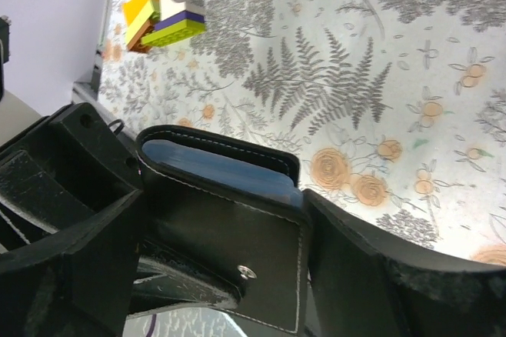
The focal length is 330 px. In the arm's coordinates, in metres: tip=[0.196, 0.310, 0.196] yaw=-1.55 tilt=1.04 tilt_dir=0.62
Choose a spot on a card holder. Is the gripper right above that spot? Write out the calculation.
Card holder: at (241, 232)
Going straight down, the gripper lands at: (378, 163)
Offset right in the image ≈ 0.017 m (as if seen from straight overhead; perspective puts the point's pixel left of the landing spot)
Offset up in the image ≈ -0.011 m
Image right, in the arm's axes = (cos(yaw), sin(yaw)) = (cos(-1.55), sin(-1.55)) = (0.021, -1.000)
Image up, in the arm's axes = (-sin(yaw), cos(yaw)) = (1.000, 0.021)
Move = offset right * image right + offset up * image up = 0.017 * (0.021, -1.000) + (-0.011) * (1.000, 0.021) = (-0.011, -0.017) m
Goal = tip + move = (0.196, 0.310) + (-0.011, -0.017) = (0.185, 0.293) m
Distance to move = sqrt((-0.011)^2 + (-0.017)^2) = 0.02025 m
Lined up (within 0.02 m)? 0.02025 >= 0.02, so no
